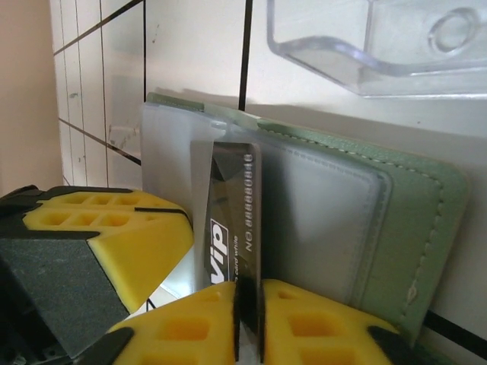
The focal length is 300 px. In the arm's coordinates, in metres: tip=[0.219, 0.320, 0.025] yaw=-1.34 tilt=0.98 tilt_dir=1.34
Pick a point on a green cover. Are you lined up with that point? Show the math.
Green cover: pixel (430, 189)
Spot straight below the gripper: (249, 296)
Error right in the picture ≈ 0.048 m
Error up in the picture ≈ 0.036 m
Picture right, in the arm's axes = (cos(yaw), sin(yaw)) = (cos(-1.34), sin(-1.34)) = (0.229, -0.973)
Picture up, in the arm's axes = (-sin(yaw), cos(yaw)) = (0.973, 0.229)
Move = error right * picture right + error up * picture up = 0.048 * (0.229, -0.973) + 0.036 * (0.973, 0.229) = (0.046, -0.038) m
Goal = tip + move = (0.219, 0.320) + (0.046, -0.038) = (0.265, 0.282) m
Distance to move = sqrt(0.046^2 + (-0.038)^2) = 0.060 m
Lined up (within 0.02 m)? 0.060 >= 0.02, so no
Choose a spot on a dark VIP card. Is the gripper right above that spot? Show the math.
Dark VIP card: pixel (232, 230)
Spot straight below the gripper: (249, 296)
Error right in the picture ≈ -0.004 m
Error up in the picture ≈ 0.022 m
Picture right, in the arm's axes = (cos(yaw), sin(yaw)) = (cos(-1.34), sin(-1.34)) = (0.229, -0.973)
Picture up, in the arm's axes = (-sin(yaw), cos(yaw)) = (0.973, 0.229)
Move = error right * picture right + error up * picture up = -0.004 * (0.229, -0.973) + 0.022 * (0.973, 0.229) = (0.020, 0.009) m
Goal = tip + move = (0.219, 0.320) + (0.020, 0.009) = (0.239, 0.329) m
Distance to move = sqrt(0.020^2 + 0.009^2) = 0.022 m
Lined up (within 0.02 m)? 0.022 >= 0.02, so no
